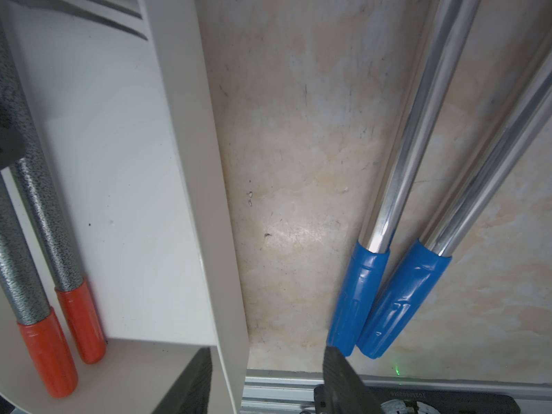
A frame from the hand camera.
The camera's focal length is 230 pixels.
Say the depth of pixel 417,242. approximately 17.6 cm
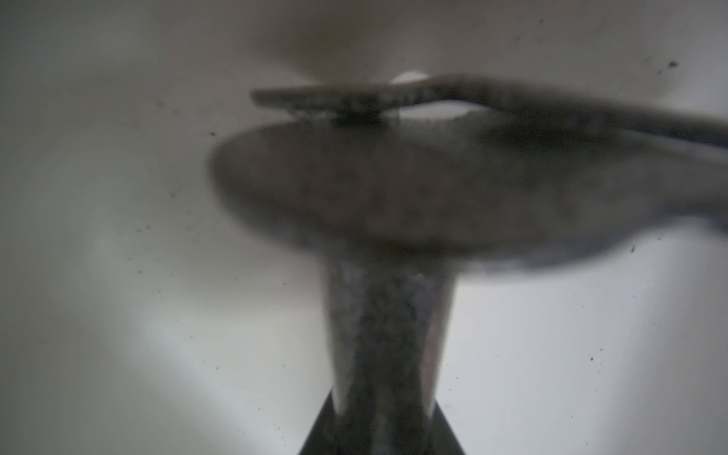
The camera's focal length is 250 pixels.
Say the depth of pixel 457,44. approximately 6.9 cm
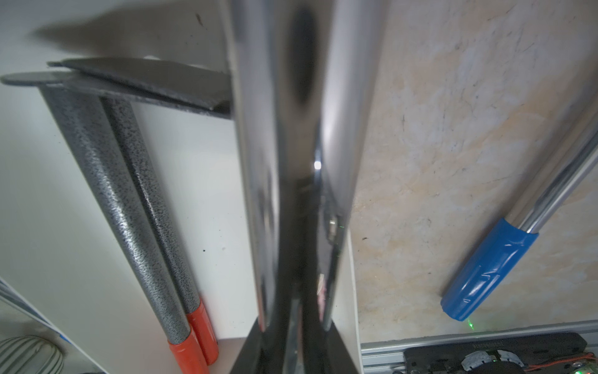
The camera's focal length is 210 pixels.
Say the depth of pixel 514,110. approximately 15.2 cm
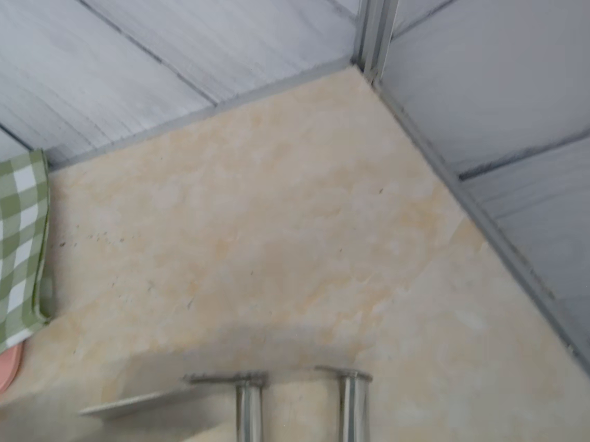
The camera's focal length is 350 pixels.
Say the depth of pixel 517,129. approximately 36.9 cm
